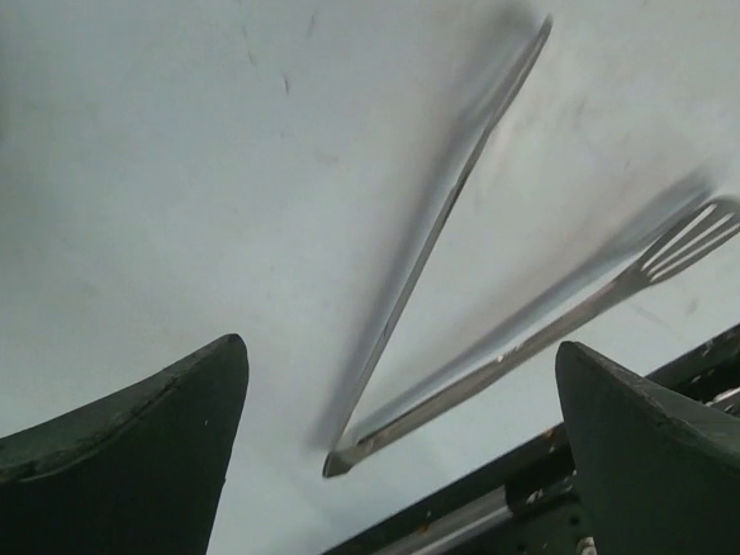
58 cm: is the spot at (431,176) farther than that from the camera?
no

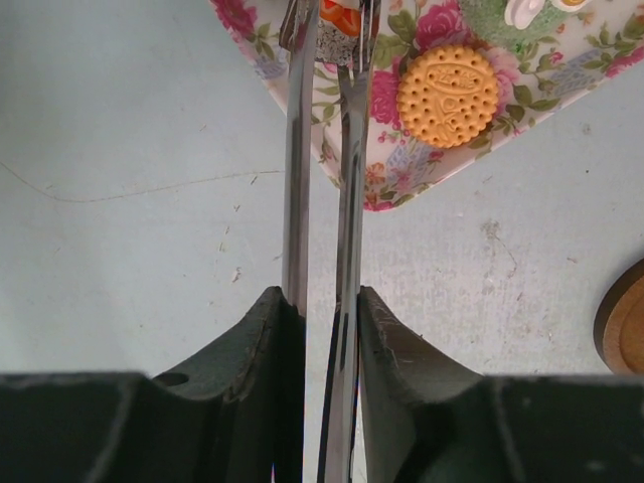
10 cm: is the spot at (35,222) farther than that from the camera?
yes

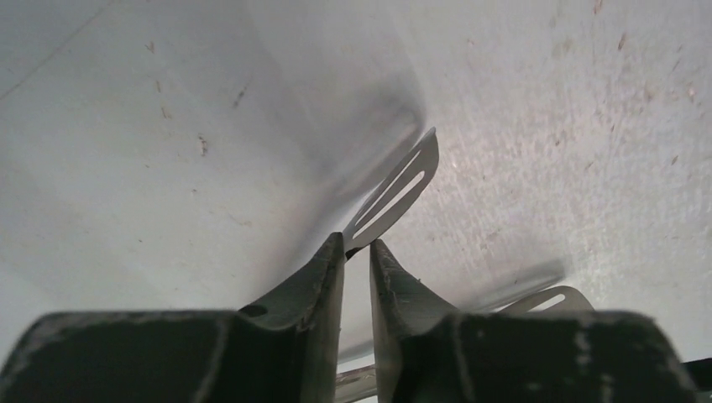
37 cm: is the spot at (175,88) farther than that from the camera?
no

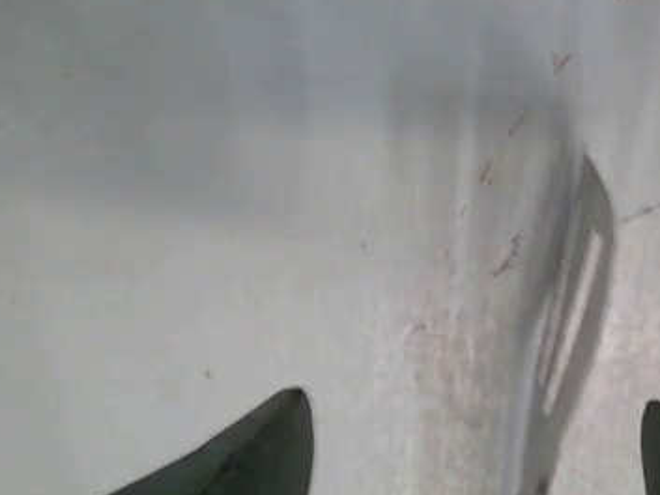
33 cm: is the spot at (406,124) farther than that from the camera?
no

